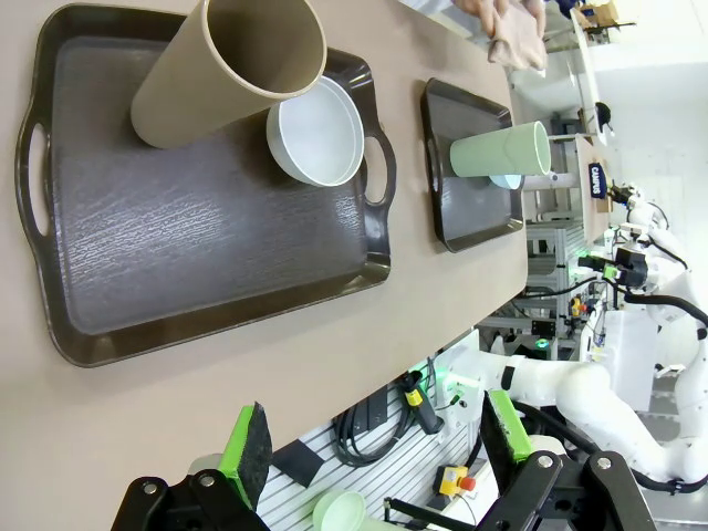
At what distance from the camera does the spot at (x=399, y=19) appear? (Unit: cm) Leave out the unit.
56.3
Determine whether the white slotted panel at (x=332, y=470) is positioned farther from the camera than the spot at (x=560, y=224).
no
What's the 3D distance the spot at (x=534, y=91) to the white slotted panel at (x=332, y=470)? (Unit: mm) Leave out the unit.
4101
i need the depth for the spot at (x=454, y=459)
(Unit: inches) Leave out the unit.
40.6
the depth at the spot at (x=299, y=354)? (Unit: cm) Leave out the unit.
43.3
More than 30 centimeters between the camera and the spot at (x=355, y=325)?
yes
